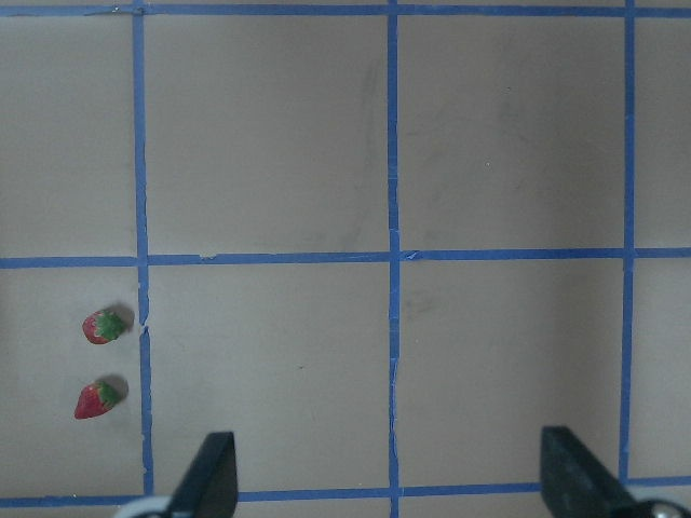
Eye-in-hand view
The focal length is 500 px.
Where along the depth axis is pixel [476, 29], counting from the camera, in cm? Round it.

49 cm

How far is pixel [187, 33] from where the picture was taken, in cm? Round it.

48 cm

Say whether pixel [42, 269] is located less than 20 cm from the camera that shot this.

no

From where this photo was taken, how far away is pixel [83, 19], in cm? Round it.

47 cm

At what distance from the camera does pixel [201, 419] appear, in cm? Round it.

49 cm

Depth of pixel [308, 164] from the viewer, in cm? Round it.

49 cm

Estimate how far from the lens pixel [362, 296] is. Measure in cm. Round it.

49 cm

